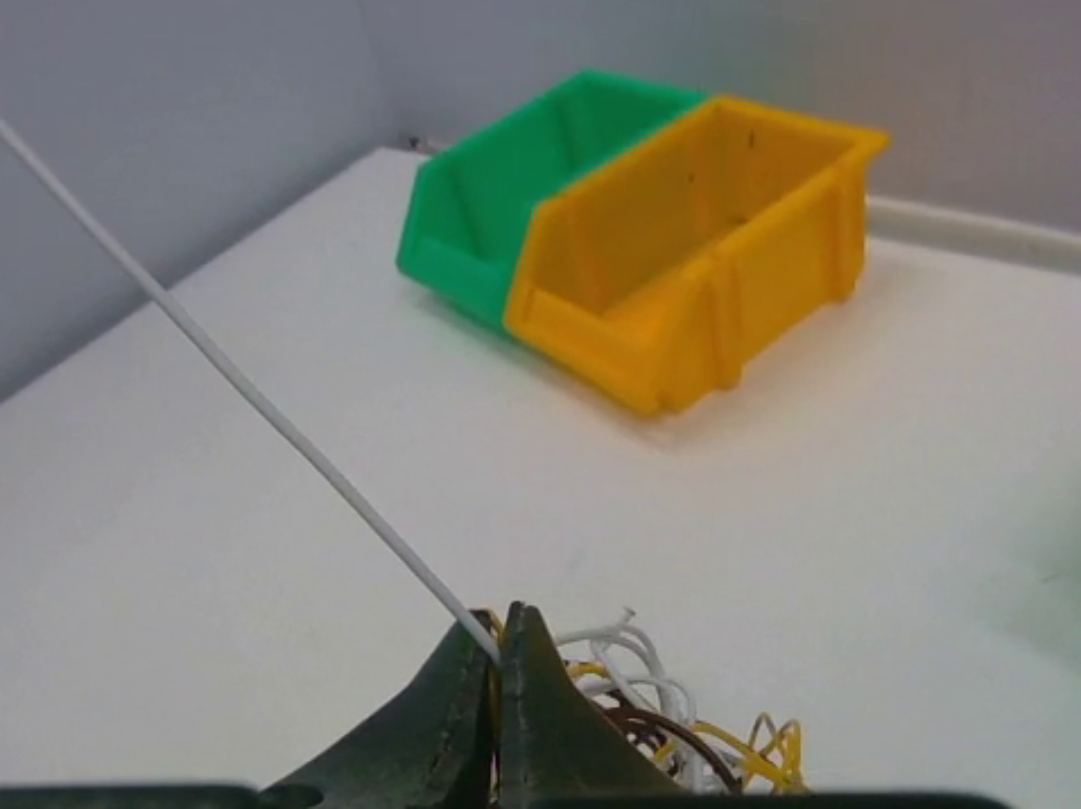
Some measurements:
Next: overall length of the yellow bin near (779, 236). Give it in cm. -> ~20.0 cm
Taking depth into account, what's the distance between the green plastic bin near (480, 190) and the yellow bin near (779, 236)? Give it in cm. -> ~22.9 cm
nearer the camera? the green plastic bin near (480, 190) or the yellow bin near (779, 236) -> the yellow bin
